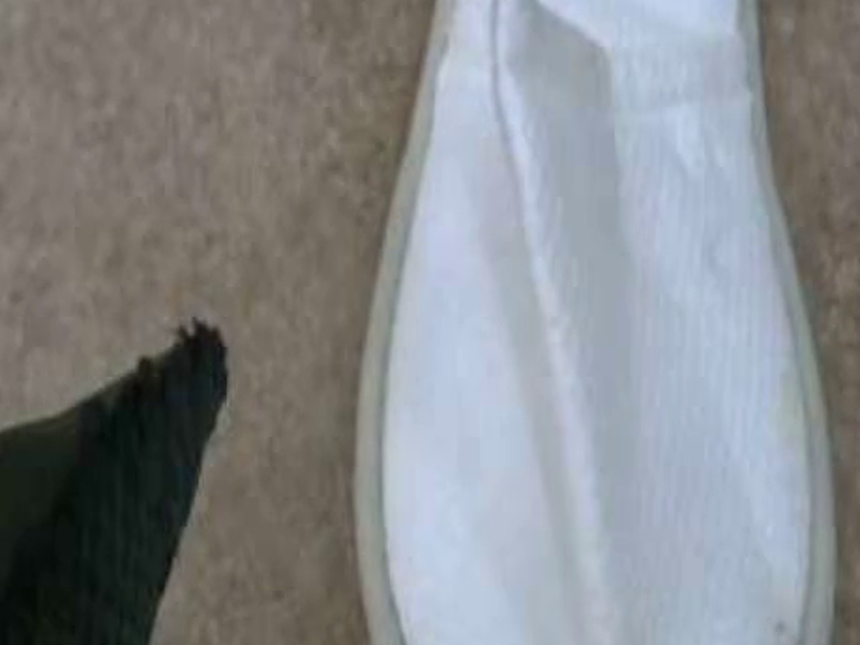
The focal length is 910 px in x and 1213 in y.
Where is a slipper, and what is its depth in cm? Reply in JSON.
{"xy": [596, 542], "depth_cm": 18.8}
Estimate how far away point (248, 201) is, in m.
0.251
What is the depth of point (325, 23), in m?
0.270
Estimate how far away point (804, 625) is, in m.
0.198
